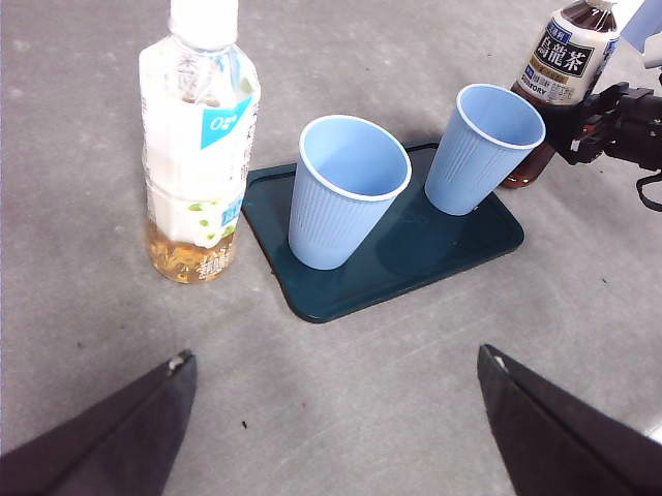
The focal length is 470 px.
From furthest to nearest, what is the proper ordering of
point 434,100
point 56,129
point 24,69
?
1. point 434,100
2. point 24,69
3. point 56,129

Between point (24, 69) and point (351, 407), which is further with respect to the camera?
point (24, 69)

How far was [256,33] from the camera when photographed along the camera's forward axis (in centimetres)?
58.0

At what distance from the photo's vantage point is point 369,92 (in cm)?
57.3

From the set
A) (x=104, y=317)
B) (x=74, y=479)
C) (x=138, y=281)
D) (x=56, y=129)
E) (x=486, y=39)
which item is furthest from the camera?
(x=486, y=39)

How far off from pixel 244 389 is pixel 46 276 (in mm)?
164

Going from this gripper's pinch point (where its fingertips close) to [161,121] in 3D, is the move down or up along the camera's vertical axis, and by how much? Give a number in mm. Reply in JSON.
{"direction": "up", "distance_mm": 95}

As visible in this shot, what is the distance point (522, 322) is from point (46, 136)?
0.452 metres

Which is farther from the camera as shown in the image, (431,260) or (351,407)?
(431,260)

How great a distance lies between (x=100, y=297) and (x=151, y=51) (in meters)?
0.183

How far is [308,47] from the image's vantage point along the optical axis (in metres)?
0.594

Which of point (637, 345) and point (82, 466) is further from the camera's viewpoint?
point (637, 345)

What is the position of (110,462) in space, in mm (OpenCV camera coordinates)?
(-41, 38, 84)

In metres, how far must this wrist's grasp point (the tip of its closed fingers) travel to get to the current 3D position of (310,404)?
0.229

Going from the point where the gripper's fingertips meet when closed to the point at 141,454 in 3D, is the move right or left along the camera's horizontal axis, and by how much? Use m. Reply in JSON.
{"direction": "left", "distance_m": 0.040}

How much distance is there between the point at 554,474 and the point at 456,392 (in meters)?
0.299

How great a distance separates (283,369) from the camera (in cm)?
34.5

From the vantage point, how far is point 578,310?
0.456m

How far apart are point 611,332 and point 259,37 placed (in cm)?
50.9

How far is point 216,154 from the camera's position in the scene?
26.0cm

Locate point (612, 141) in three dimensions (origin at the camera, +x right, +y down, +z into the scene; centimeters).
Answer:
(24.9, -9.8, 42.9)

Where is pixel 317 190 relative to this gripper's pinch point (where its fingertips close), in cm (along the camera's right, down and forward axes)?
(-1.6, -7.0, 19.8)

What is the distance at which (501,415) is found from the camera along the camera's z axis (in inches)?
4.18

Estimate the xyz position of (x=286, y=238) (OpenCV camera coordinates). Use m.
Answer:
(-0.046, -0.009, 0.407)

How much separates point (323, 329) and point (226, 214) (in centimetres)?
12.2

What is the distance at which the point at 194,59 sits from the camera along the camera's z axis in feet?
0.773

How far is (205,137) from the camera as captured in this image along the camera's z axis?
0.813 feet
